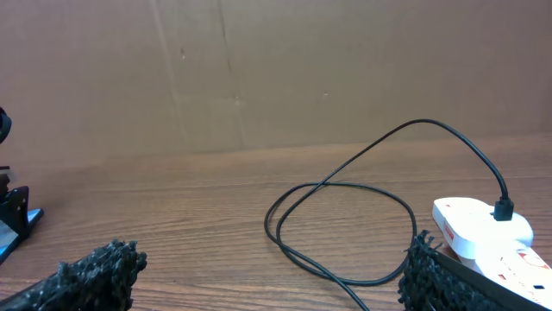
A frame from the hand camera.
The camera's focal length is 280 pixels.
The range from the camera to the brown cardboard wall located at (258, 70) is 588 millimetres.
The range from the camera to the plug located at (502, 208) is 267 millimetres.
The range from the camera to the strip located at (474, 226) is 274 millimetres.
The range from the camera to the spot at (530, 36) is 496 millimetres.
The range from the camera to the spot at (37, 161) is 767 millimetres.
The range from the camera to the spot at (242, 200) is 467 millimetres.
